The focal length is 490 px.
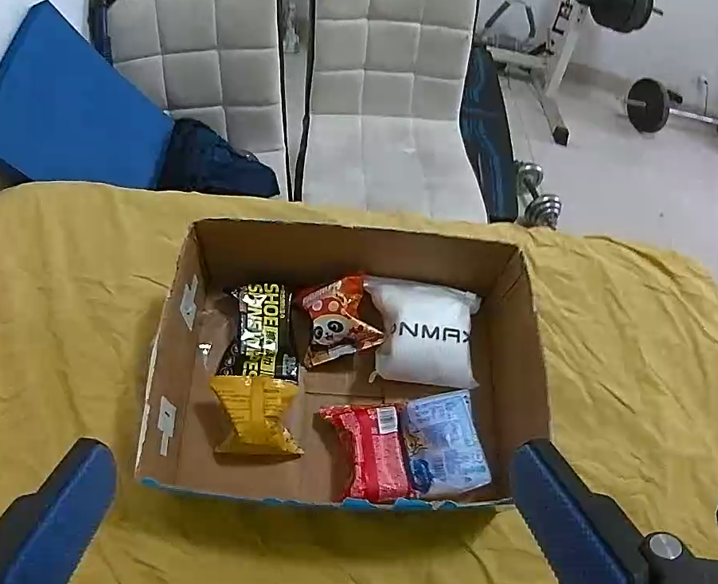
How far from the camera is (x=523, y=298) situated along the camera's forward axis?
1.544 feet

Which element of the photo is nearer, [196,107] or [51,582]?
[51,582]

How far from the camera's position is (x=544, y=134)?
1.981 meters

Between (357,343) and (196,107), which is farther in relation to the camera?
(196,107)

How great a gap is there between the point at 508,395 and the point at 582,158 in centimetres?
180.6

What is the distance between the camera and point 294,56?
2067mm

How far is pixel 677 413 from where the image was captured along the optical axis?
525mm

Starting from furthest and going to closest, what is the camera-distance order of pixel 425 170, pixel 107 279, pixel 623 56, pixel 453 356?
pixel 623 56 > pixel 425 170 > pixel 107 279 > pixel 453 356

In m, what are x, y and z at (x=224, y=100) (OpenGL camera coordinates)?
(-0.290, 0.427, -1.000)

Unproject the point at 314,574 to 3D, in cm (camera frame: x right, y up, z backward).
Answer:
(-3.5, -26.1, -39.8)

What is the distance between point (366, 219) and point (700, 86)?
108.27 inches

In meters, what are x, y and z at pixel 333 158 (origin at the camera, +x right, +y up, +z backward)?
(-0.055, 0.311, -1.119)

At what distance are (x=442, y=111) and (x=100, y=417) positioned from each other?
43.19 inches

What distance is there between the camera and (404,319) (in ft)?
1.550

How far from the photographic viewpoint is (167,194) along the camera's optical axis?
0.607 m

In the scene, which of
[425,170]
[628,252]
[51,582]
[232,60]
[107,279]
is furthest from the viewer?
[425,170]

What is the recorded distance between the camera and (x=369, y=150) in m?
1.151

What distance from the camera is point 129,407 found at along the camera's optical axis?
1.495 feet

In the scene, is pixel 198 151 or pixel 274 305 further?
pixel 198 151

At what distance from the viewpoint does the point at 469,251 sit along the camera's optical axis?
492 millimetres

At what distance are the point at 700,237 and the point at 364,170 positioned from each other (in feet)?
5.497

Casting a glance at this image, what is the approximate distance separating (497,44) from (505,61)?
0.093 m

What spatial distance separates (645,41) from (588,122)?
633 mm
